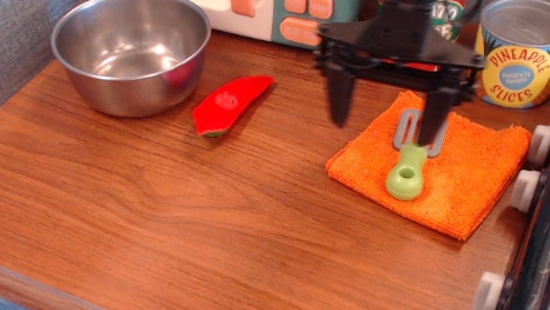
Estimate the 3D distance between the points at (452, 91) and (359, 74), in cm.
5.9
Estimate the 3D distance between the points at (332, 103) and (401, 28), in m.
0.072
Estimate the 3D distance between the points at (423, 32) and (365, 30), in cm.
4.3
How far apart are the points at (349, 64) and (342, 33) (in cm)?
2.0
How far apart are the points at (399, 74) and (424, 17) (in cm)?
4.8
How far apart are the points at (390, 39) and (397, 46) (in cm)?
0.6
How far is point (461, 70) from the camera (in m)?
0.433
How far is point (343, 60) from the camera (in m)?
0.443
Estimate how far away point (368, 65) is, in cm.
44.6
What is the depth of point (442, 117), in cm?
44.2
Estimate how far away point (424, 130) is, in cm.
45.5
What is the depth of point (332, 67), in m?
0.443
